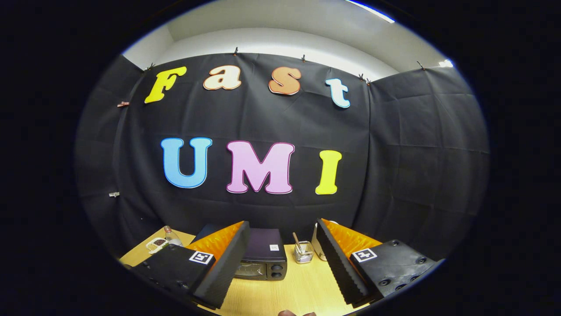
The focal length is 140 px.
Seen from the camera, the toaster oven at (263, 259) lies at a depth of 35.2 centimetres.
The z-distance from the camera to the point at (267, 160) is 78.8 centimetres.
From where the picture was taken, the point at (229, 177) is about 74.1 centimetres away.
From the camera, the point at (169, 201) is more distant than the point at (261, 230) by 10.4 centimetres.
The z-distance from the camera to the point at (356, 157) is 98.1 centimetres.
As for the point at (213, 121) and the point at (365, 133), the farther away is the point at (365, 133).
